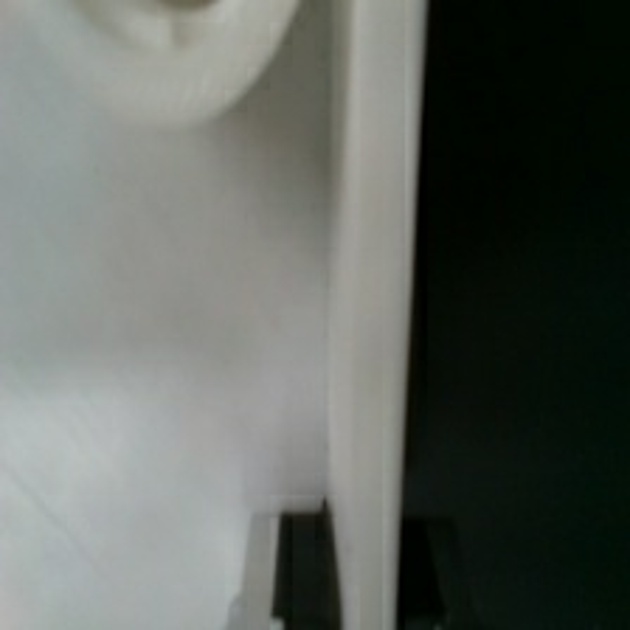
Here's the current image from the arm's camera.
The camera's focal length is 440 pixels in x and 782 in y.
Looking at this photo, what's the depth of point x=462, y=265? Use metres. 0.089 metres.
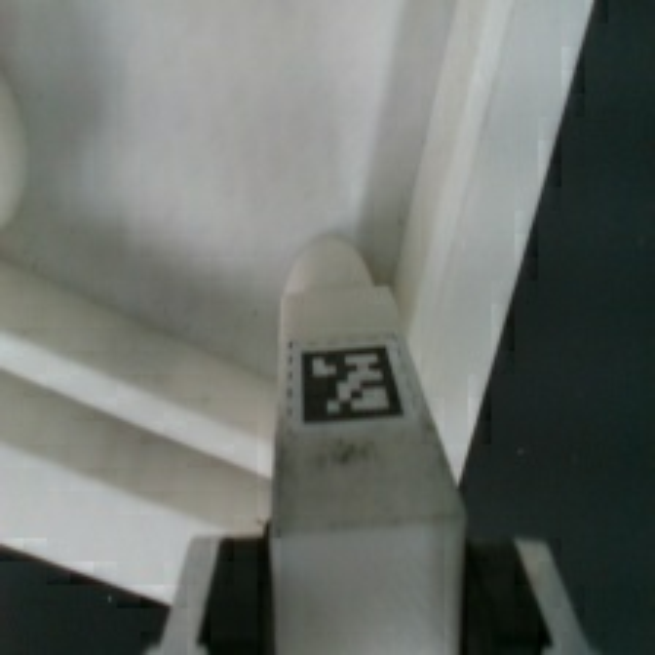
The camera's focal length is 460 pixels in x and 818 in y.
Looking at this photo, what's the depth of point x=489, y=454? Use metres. 0.184 metres.
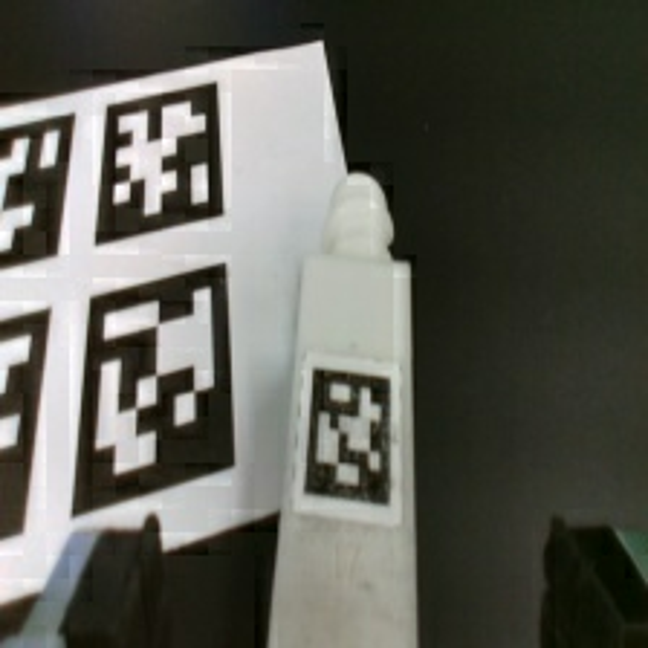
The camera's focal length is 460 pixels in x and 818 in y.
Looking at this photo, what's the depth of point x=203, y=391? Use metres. 0.148 metres.
